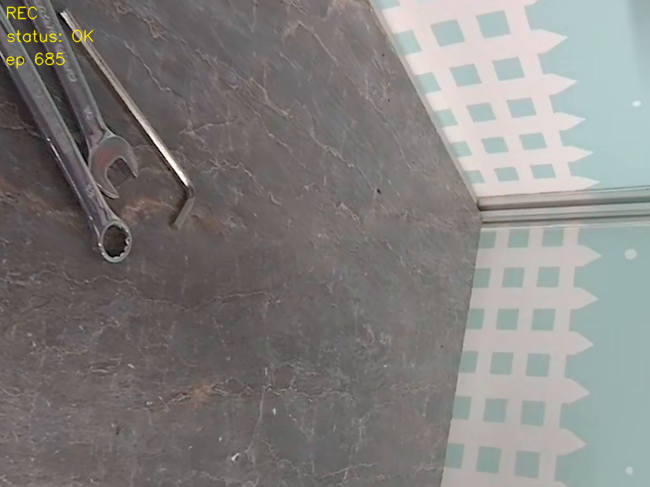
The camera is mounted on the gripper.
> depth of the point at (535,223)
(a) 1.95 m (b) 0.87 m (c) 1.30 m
(b)
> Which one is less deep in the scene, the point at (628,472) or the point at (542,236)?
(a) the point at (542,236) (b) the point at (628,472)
(b)
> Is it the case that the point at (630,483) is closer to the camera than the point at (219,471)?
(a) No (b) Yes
(a)
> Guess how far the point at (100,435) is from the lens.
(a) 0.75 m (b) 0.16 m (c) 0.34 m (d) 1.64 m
(c)
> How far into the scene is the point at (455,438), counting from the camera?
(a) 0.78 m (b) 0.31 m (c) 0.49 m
(a)
